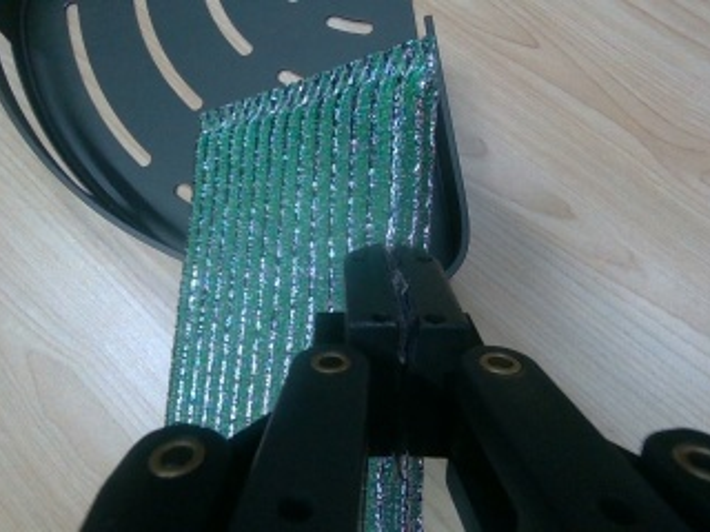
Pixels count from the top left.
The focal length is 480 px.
[request] From the camera, how far is pixel [475, 464]? I need it in millimetres. A rough figure will do.
[reply] about 67 millimetres
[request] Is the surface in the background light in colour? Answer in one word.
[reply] Yes
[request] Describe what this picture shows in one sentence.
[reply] A black gripper is holding a shiny green striped cloth that lies partly over a dark slotted tray on a light wood-grain surface.
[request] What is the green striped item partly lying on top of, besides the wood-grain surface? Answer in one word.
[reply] Tray
[request] Checking: how far is the slotted tray near [92, 100] from my camera right now? I need it in millimetres. A rough figure will do.
[reply] about 257 millimetres
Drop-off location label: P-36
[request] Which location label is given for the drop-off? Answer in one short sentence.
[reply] The drop-off location label is P-36.
[request] For this image, determine the depth of pixel [535, 118]. I need it in millimetres. A rough figure will do.
[reply] about 239 millimetres
[request] Calculate the distance from the slotted tray near [92, 100] to pixel [9, 335]. I need it in millimetres. A rough figure will do.
[reply] about 130 millimetres
